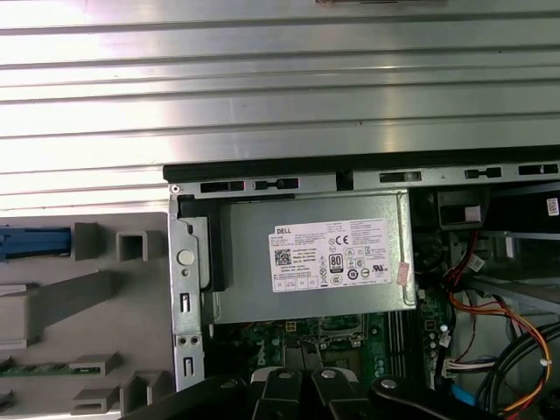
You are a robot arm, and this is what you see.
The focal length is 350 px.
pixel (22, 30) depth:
37.6 centimeters
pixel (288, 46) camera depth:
38.6 centimeters
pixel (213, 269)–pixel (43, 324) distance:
14.3 centimeters
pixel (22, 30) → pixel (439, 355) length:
56.0 centimeters
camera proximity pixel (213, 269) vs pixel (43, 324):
Pixel (213, 269)
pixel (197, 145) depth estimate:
38.0 centimeters
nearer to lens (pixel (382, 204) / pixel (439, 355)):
Pixel (382, 204)
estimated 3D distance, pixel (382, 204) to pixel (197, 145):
23.2 centimeters
